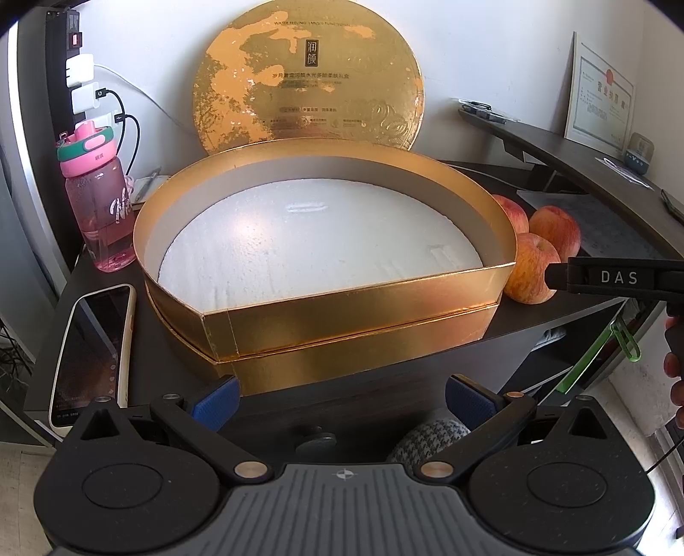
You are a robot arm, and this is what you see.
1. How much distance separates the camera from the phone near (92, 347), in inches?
8.4 in
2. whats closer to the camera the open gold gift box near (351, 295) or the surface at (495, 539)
the surface at (495, 539)
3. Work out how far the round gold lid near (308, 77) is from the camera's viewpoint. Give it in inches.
15.2 in
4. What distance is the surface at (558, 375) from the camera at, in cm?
59.7 cm
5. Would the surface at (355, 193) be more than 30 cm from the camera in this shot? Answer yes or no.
yes
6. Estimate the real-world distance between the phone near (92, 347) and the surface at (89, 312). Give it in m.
0.052 m
